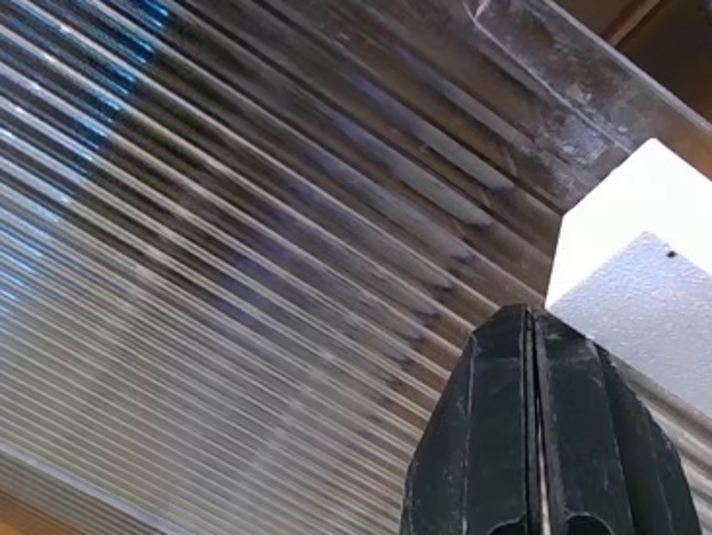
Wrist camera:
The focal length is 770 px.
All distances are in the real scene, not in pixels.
Next, the distance between point (473, 139) and point (652, 462). About 7.2 centimeters.
Which object has the greater depth, point (178, 174) or point (652, 462)? Point (178, 174).
Does the gap between the lens and point (473, 139) exceed 20 centimeters? Return a boolean. False
